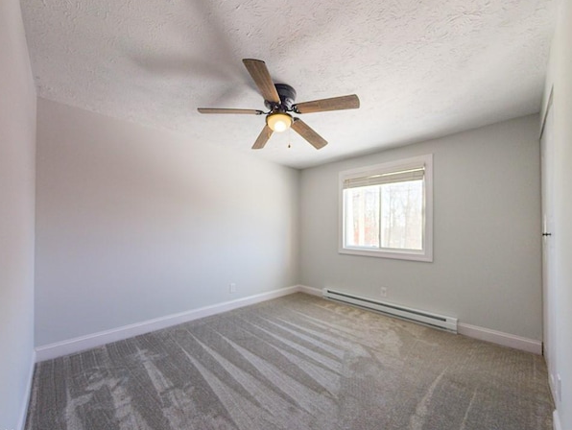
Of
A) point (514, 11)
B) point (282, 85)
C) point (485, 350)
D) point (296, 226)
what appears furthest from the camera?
point (296, 226)

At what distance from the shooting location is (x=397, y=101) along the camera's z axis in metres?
2.38

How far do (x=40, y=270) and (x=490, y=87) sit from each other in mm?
4227

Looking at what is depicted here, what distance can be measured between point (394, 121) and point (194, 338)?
3222mm

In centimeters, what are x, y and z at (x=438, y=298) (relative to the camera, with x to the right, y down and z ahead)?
(188, 103, 318)

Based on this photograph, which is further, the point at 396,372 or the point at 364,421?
the point at 396,372

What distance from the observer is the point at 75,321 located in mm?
2393

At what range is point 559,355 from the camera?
1603mm

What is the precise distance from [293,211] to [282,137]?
1.80 meters

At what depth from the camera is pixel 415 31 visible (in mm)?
1564

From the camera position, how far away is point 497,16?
57.6 inches

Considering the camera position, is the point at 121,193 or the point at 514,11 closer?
the point at 514,11

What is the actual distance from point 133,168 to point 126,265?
1092 mm

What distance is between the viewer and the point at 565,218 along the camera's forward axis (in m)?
1.41

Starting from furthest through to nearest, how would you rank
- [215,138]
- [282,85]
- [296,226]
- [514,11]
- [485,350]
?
[296,226], [215,138], [485,350], [282,85], [514,11]

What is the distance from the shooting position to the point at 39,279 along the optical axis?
221 centimetres

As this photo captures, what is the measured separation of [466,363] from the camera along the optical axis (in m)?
2.34

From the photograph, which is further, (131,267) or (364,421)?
(131,267)

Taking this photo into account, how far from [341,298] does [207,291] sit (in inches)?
82.0

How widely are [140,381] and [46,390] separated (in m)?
0.64

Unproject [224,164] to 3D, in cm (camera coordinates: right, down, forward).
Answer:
(-91, -73, 367)

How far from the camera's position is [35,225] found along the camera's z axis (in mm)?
2176

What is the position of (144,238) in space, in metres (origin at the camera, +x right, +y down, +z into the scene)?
(-1.66, 0.28, 2.89)
